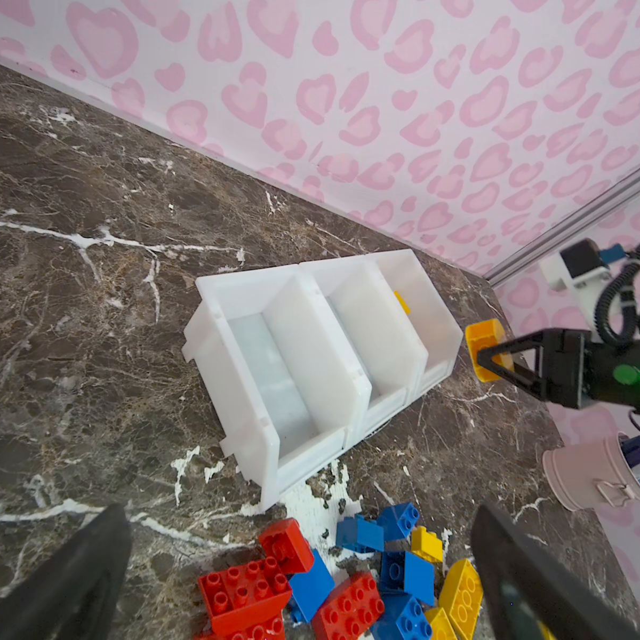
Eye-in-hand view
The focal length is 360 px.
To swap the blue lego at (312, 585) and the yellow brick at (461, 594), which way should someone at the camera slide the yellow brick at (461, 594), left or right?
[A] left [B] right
A
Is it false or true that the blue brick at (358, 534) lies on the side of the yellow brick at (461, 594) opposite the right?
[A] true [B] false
A
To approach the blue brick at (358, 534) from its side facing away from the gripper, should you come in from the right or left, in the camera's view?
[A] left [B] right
B
